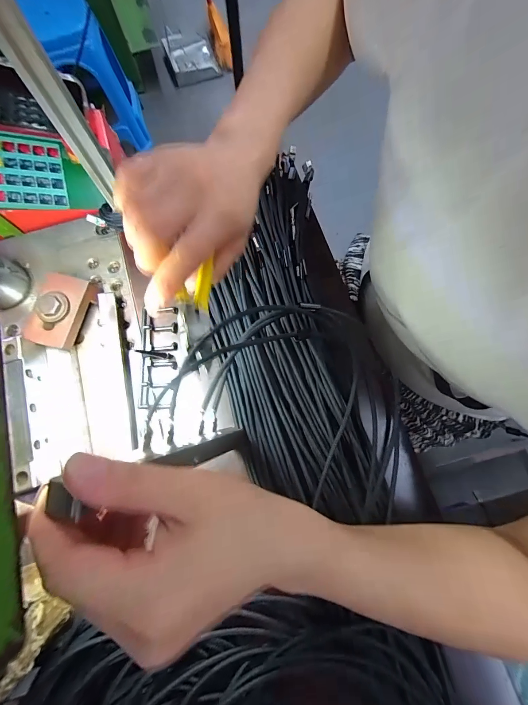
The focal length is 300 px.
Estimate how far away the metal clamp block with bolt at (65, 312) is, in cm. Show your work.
Endpoints: (75, 277), (45, 347)
True size ≈ 7.9 cm
Size in pixels = √((75 - 45)² + (347 - 277)²) = 76 px
Distance = focal length · true size / size in pixels = 300 · 7.9 / 76 = 31.2 cm
